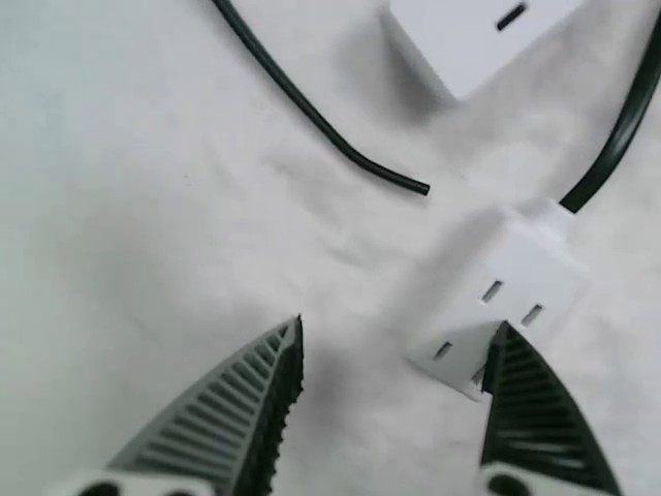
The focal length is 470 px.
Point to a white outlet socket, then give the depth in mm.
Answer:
(506,295), 134 mm

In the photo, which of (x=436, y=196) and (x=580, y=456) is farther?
(x=436, y=196)

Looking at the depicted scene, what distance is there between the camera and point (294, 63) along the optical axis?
0.408 feet

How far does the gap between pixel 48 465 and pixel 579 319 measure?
214mm

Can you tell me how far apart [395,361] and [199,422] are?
0.250 ft

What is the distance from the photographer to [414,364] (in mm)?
146

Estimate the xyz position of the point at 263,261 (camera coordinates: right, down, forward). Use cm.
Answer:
(-2.1, 0.4, 14.6)

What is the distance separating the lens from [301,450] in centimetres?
17.0

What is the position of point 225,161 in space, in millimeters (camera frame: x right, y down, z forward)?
(-31, -26, 137)

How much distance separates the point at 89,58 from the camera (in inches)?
5.23

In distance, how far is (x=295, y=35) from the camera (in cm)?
12.2

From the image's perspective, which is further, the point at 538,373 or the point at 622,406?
the point at 622,406

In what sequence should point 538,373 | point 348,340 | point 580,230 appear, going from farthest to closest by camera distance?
point 348,340 > point 580,230 > point 538,373

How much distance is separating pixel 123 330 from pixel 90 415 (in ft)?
0.149

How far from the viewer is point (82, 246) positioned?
0.155 metres

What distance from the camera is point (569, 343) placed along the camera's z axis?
5.46 inches

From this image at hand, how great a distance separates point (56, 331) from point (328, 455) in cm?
10.9

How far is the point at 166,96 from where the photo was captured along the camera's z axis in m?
0.133
